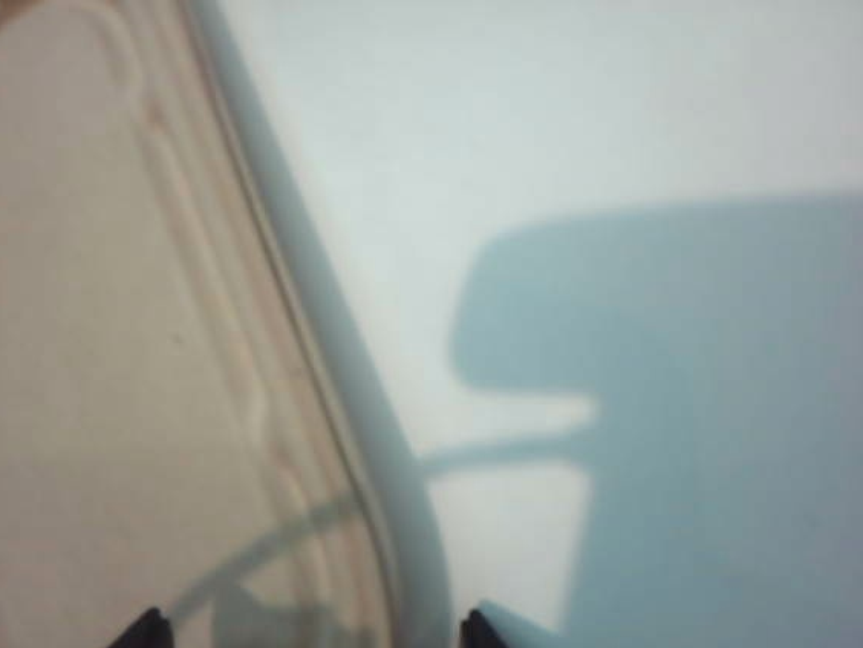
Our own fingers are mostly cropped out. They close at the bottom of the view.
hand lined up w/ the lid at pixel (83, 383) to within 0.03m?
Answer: No
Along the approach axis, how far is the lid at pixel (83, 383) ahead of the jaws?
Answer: 6.2cm
